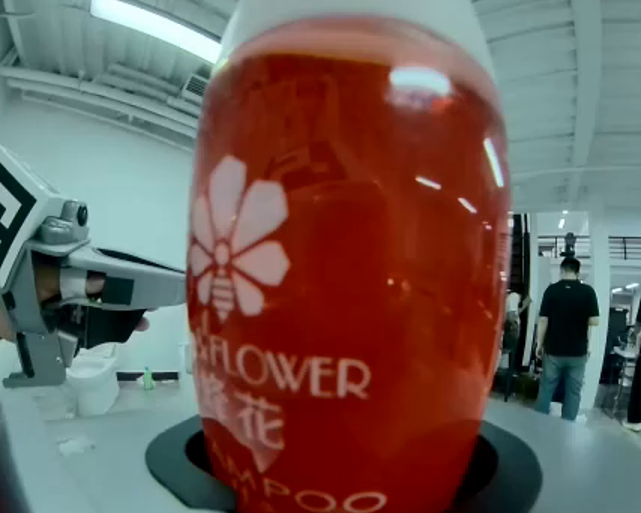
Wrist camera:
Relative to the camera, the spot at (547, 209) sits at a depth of 2.14 m.
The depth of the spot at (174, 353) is 2.11 m.
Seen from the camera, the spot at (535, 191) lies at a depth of 2.26 m.
